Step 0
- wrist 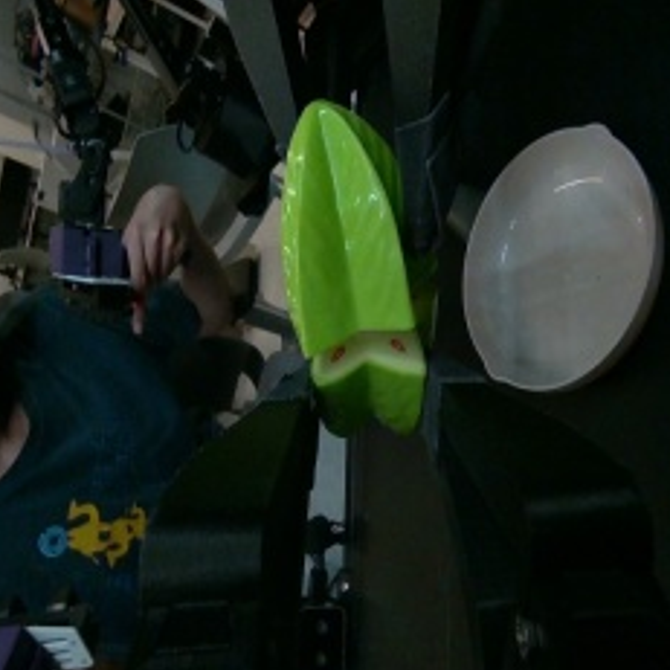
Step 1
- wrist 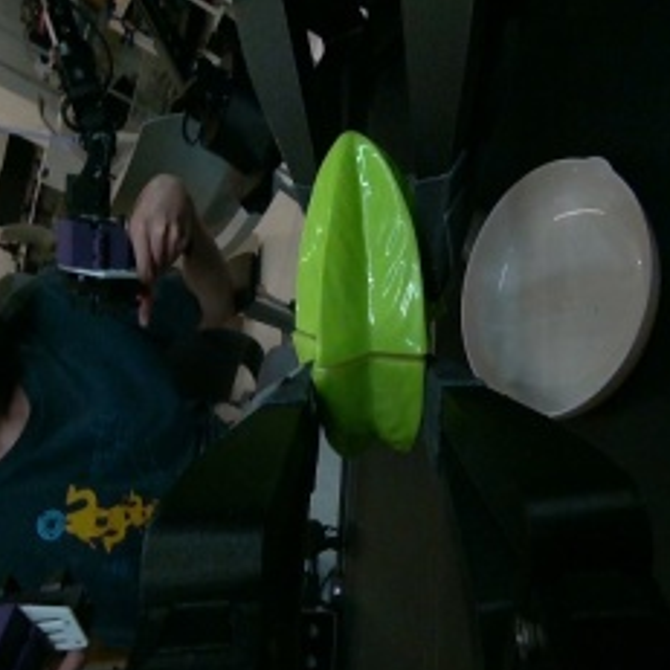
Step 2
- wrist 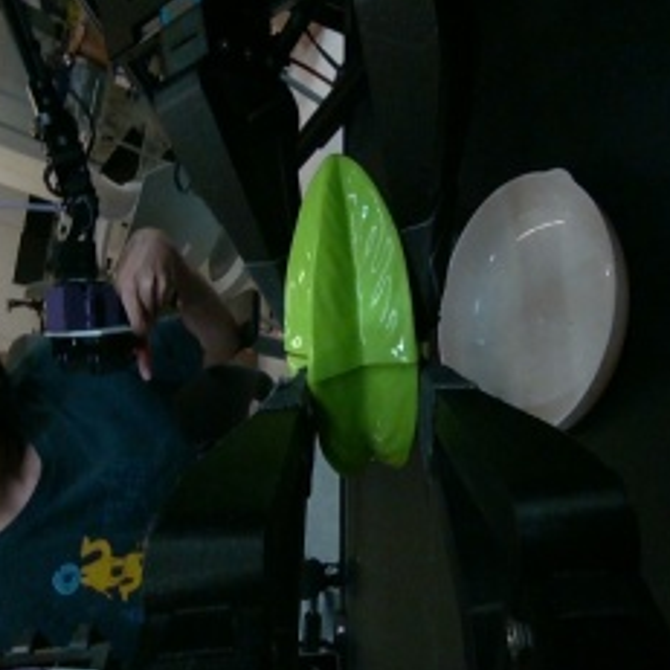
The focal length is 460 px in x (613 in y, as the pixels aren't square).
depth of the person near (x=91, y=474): 70.7 centimeters
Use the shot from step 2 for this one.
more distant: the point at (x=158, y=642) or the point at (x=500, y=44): the point at (x=500, y=44)
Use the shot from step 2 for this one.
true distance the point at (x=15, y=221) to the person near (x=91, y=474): 471.0 centimeters
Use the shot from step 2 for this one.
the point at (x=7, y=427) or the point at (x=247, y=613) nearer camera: the point at (x=247, y=613)
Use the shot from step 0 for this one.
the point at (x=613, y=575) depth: 7.1 centimeters
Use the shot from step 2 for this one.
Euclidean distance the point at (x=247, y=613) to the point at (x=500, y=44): 38.2 centimeters
